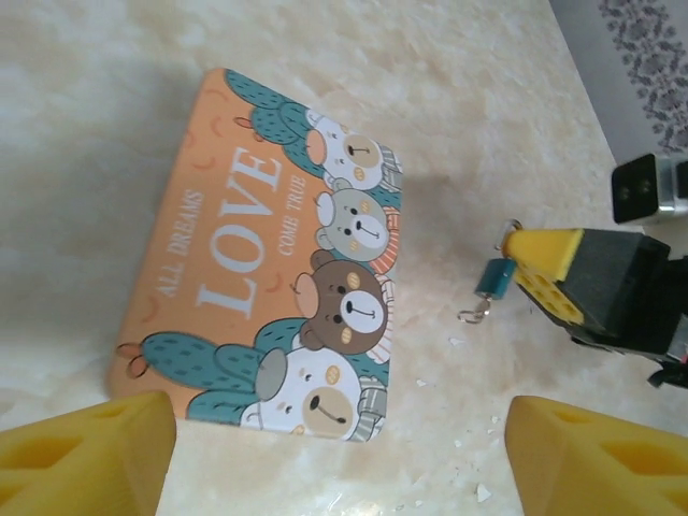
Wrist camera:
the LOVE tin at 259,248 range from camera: 20.3 cm.
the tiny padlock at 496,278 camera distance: 26.0 cm.
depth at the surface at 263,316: 19.5 cm.
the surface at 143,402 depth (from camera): 8.3 cm.
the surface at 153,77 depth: 27.9 cm.
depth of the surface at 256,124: 22.2 cm.
